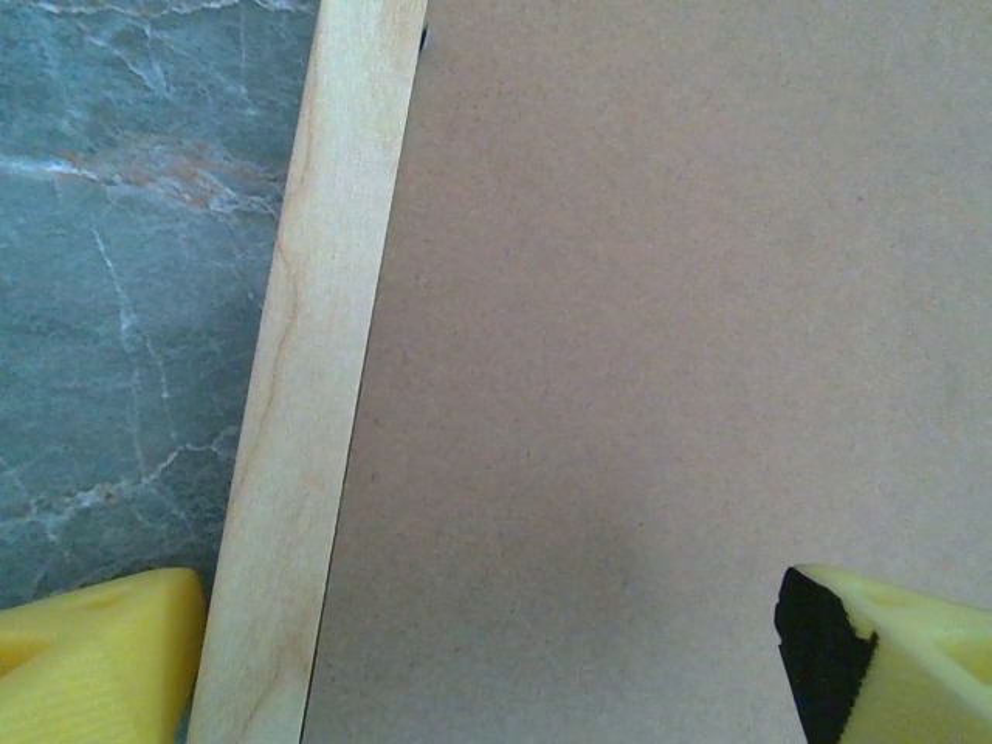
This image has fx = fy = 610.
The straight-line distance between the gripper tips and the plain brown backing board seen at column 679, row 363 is 0.064 metres.
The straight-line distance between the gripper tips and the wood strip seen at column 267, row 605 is 0.033 metres.
